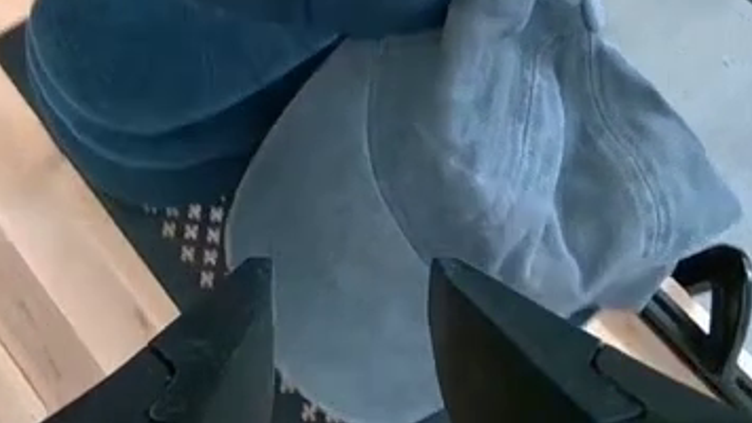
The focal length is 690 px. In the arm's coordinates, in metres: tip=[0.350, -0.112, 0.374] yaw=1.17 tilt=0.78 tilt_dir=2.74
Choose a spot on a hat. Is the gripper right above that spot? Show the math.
Hat: pixel (478, 144)
Spot straight below the gripper: (323, 398)
Gap right in the picture ~ 0.053 m
Gap up in the picture ~ 0.079 m
Picture right, in the arm's axes = (cos(yaw), sin(yaw)) = (cos(1.17), sin(1.17)) = (0.390, 0.921)
Picture up, in the arm's axes = (-sin(yaw), cos(yaw)) = (-0.921, 0.390)
Move = gap right * picture right + gap up * picture up = 0.053 * (0.390, 0.921) + 0.079 * (-0.921, 0.390) = (-0.052, 0.080) m
New position = tip + move = (0.350, -0.112) + (-0.052, 0.080) = (0.298, -0.032) m
Length of the move = sqrt((-0.052)**2 + 0.080**2) = 0.095 m
Lined up (within 0.02 m)? 0.095 >= 0.02, so no
